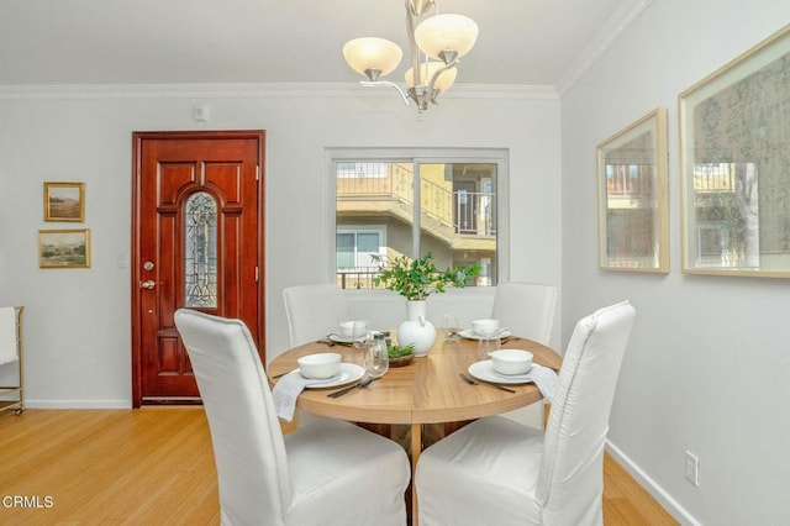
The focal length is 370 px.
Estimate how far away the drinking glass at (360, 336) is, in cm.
172.2
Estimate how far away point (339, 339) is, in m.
1.865
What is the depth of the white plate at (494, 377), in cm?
129.7
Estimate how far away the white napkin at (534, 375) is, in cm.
126.5
